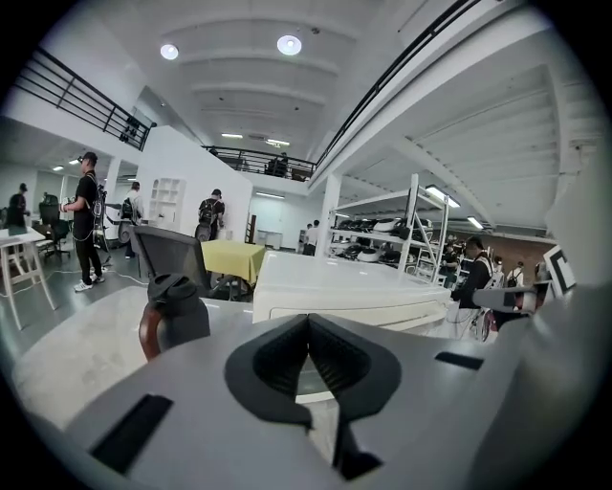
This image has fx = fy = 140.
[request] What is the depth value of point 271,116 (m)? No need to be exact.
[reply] 4.5m.
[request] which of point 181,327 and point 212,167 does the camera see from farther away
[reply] Point 212,167.
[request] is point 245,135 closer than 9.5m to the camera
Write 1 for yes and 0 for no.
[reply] 1
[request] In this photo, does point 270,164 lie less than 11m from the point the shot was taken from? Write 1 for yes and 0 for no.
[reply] 1
